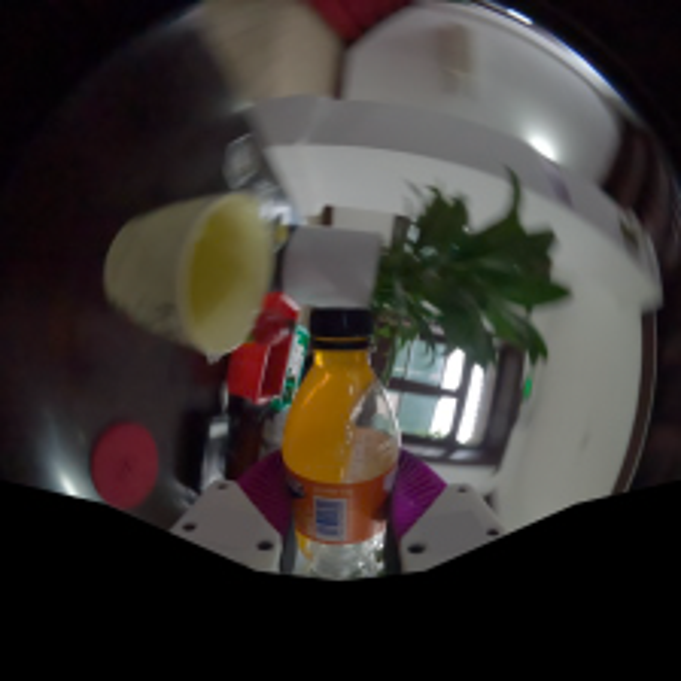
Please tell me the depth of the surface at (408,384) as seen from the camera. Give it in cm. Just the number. 349.1
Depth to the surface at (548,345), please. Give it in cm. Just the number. 282.2
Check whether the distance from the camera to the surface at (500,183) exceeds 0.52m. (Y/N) Y
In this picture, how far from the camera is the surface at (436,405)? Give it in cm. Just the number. 341.4
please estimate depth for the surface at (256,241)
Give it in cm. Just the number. 17.1
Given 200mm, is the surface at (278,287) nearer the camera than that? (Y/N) N
